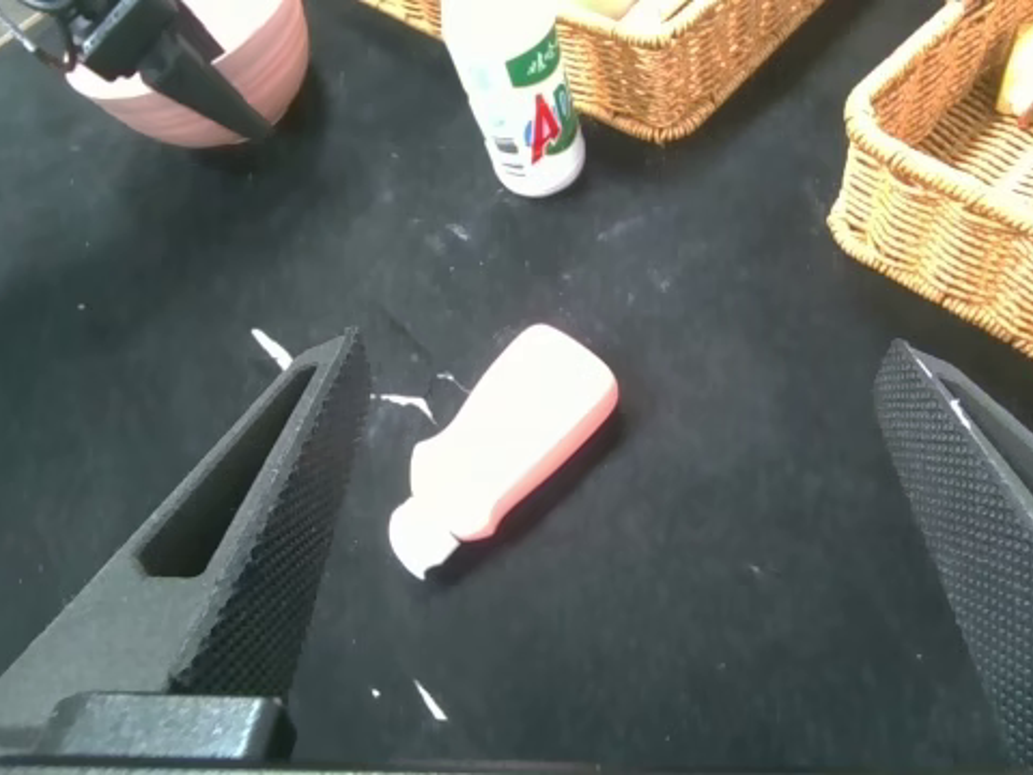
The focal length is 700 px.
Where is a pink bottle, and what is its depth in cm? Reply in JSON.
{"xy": [543, 399], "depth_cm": 29.6}
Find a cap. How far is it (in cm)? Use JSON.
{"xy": [425, 541], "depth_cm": 28.5}
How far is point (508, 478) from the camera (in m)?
0.29
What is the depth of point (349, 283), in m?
0.39
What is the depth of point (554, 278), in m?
0.36
